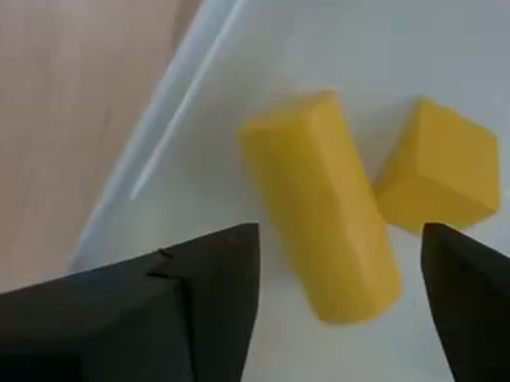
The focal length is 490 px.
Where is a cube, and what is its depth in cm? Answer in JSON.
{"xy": [440, 166], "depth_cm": 15.0}
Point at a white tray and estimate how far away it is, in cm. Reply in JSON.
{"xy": [188, 67], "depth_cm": 15.3}
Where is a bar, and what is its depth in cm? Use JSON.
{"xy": [315, 194], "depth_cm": 13.1}
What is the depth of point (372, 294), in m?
0.14
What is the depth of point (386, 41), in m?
0.16
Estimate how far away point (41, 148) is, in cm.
15.0
